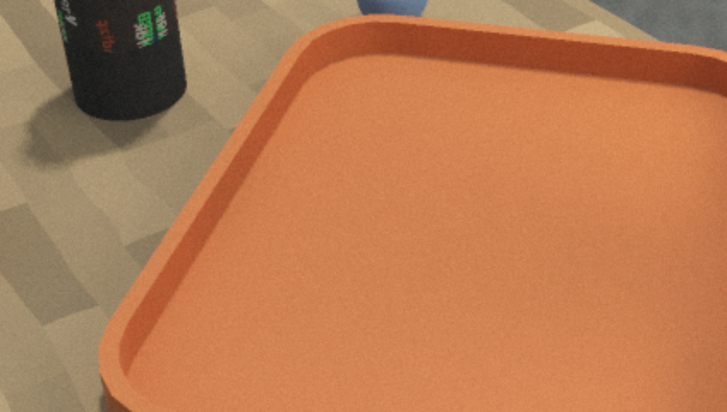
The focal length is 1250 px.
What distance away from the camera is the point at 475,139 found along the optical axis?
1.986ft

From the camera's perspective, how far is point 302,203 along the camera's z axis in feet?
1.868

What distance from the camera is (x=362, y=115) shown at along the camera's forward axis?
62.6cm

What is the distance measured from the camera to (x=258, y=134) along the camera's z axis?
59.6 centimetres

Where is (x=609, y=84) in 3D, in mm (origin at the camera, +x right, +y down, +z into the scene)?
(123, -60, 640)

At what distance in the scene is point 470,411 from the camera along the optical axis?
1.520 ft

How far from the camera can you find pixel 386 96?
25.15 inches

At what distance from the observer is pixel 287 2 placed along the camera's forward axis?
73.0 centimetres

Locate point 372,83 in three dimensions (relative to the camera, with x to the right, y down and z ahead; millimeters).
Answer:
(5, -63, 650)

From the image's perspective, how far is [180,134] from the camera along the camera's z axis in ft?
2.046

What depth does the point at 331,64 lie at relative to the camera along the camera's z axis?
26.24 inches
